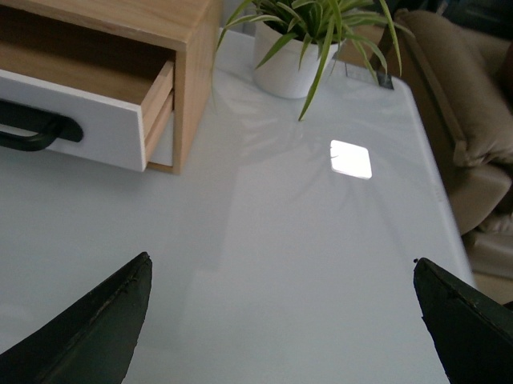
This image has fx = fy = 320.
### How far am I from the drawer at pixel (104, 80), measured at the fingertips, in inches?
It measures 14.6in.

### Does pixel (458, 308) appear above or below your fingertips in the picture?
Pixel (458, 308) appears below the fingertips in the picture.

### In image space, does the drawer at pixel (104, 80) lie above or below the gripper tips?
In the photo, the drawer at pixel (104, 80) is above the gripper tips.

